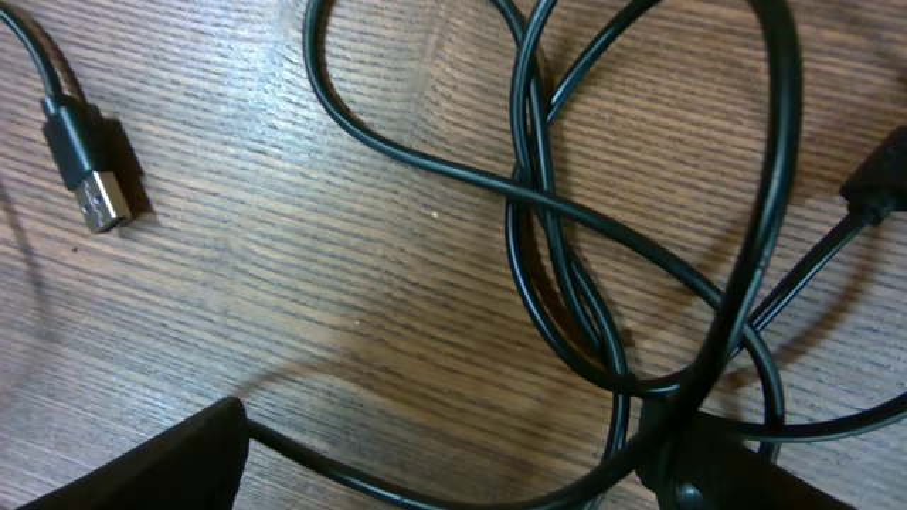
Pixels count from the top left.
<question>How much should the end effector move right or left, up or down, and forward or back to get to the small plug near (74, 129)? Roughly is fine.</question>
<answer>left 91 mm, up 53 mm, forward 40 mm</answer>
